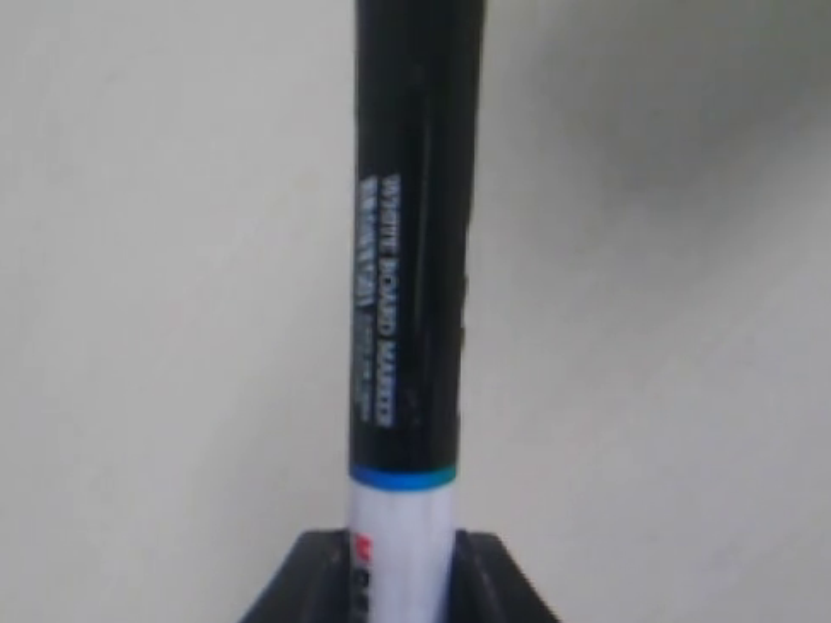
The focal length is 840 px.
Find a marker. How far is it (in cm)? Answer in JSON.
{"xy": [418, 46], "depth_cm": 8.6}
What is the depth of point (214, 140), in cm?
19.6
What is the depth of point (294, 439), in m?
0.185
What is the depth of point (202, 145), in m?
0.198
